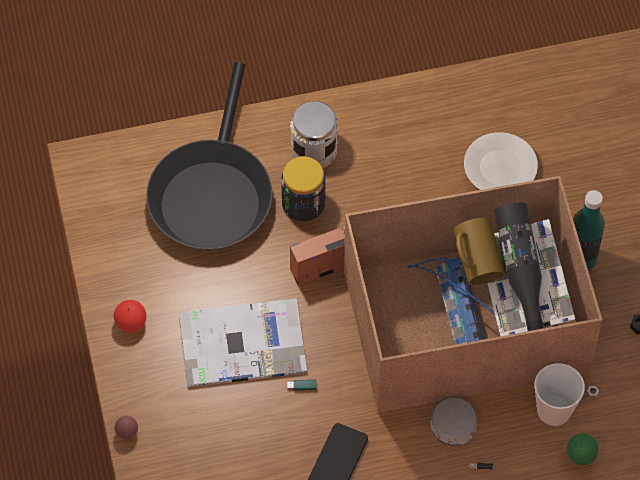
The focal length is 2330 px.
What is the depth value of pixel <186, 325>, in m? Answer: 4.32 metres
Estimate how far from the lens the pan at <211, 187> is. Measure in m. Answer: 4.47 metres
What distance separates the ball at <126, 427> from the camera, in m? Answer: 4.19 metres
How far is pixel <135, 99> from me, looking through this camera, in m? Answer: 5.68 metres
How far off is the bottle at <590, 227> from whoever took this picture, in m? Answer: 4.26 metres
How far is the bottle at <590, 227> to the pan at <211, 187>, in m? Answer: 0.74 metres
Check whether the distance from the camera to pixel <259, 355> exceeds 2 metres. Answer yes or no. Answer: yes
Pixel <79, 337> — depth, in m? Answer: 5.37 metres
